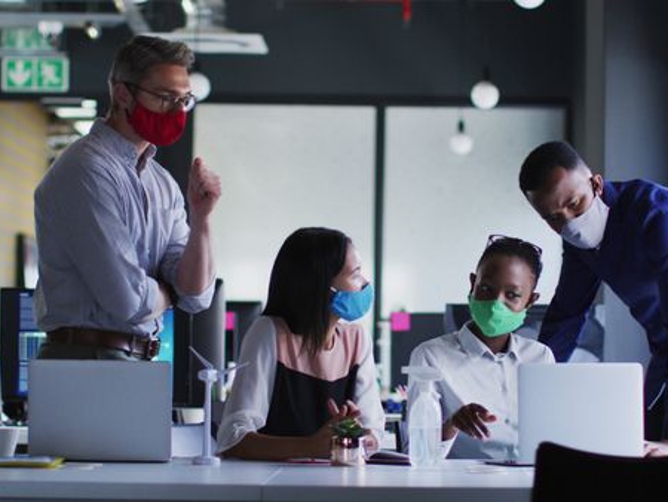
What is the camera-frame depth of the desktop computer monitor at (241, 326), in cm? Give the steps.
Edges: (233, 301), (233, 361)
Real span parallel to the image plane ≈ 24.4 cm
Span in pixels = 361 - 301 = 60 px
Focal length ≈ 1370 px
Distance from the camera = focal length × real span / span in pixels = 1370 × 24.4 / 60 = 557.1 cm
